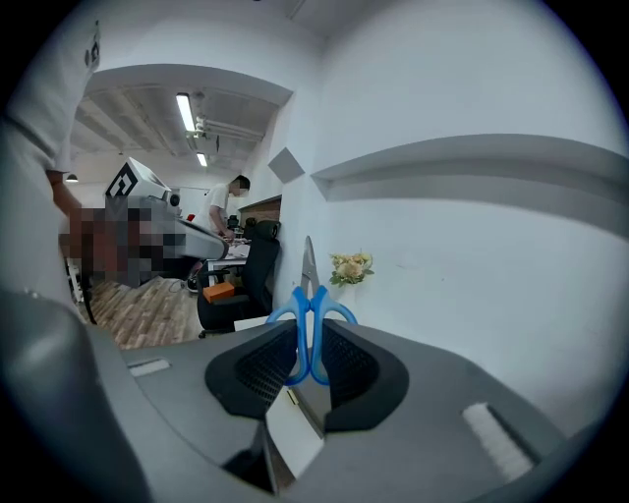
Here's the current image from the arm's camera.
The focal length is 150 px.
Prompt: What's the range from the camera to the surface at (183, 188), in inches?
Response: 161.2 inches

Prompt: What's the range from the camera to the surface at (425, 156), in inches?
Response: 17.0 inches

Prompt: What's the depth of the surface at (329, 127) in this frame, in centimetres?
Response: 73.6 centimetres

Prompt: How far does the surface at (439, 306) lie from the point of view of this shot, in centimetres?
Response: 43.6 centimetres

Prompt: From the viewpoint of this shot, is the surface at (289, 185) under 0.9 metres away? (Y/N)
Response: N

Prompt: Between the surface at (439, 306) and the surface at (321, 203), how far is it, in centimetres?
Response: 87.1 centimetres

